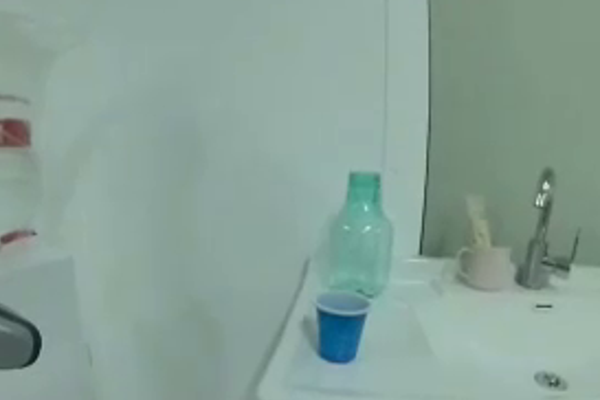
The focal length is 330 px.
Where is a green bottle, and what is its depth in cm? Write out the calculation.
Position in the image: (363, 234)
Edges: (328, 231), (392, 236)
Size in the image = √((392 − 328)² + (236 − 231)²) = 64 px
Physical size ≈ 12.5 cm
Depth = focal length × physical size ÷ size in the image = 330 × 12.5 ÷ 64 = 64.5 cm
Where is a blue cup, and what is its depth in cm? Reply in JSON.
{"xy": [339, 310], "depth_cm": 42.0}
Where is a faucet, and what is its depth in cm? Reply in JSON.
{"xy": [535, 271], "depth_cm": 61.4}
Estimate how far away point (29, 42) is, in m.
0.52
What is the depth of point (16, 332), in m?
0.15
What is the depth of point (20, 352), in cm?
15.1
